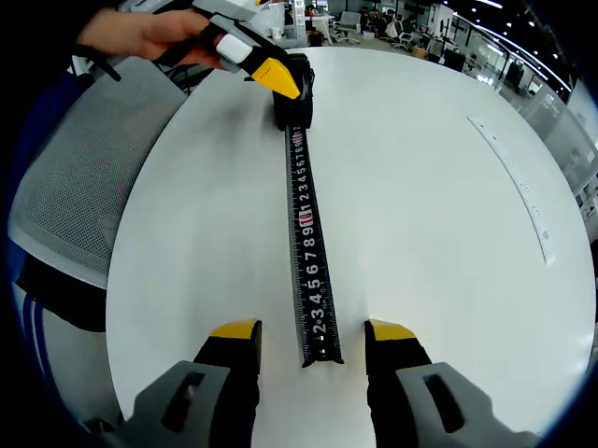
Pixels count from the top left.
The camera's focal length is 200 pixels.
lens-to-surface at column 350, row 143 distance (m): 0.201
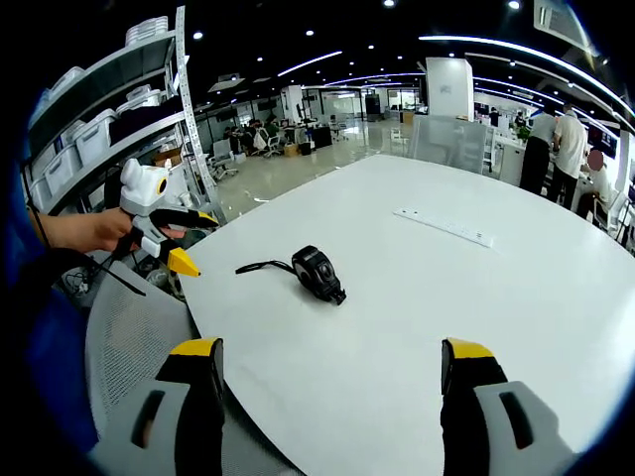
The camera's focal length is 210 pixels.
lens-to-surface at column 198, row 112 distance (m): 4.473
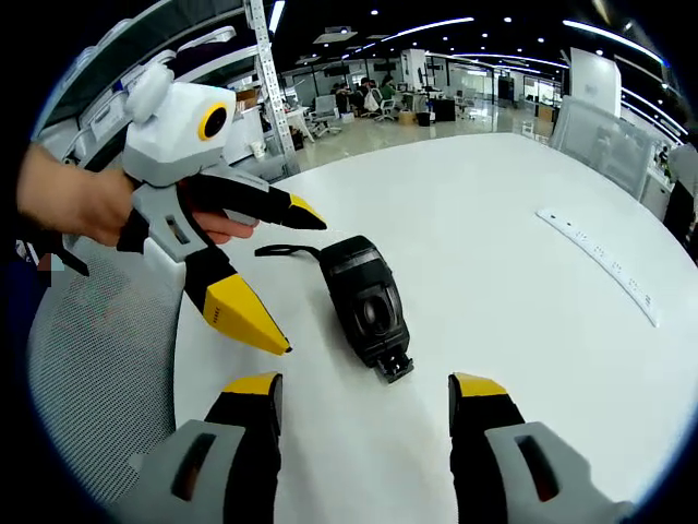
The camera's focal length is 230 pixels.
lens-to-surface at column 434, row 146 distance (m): 0.557
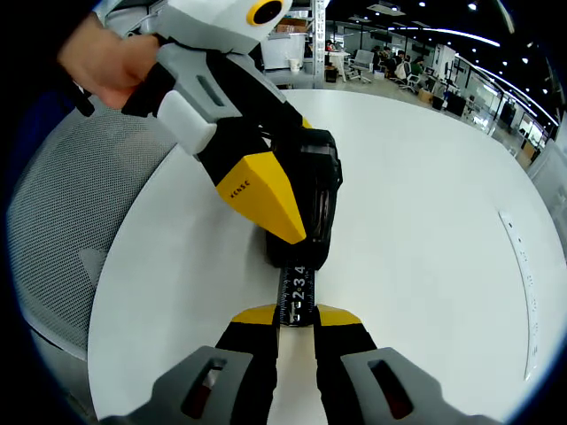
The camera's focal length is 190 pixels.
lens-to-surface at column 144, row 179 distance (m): 0.250
